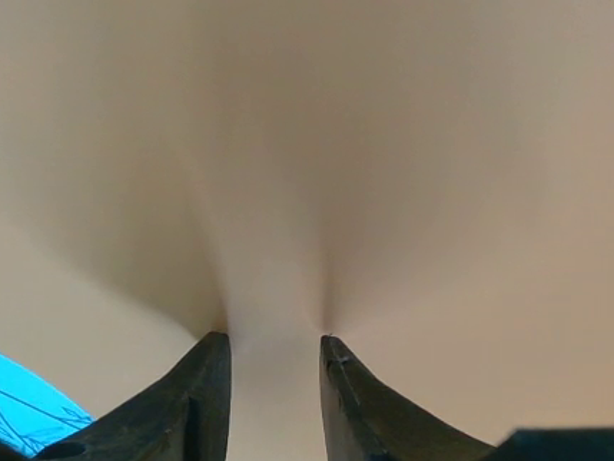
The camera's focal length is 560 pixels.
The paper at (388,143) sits 12.9cm from the camera.
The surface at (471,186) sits 14.2cm from the camera.
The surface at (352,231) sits 13.9cm from the camera.
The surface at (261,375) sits 15.8cm from the camera.
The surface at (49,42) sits 10.0cm from the camera.
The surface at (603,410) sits 21.2cm from the camera.
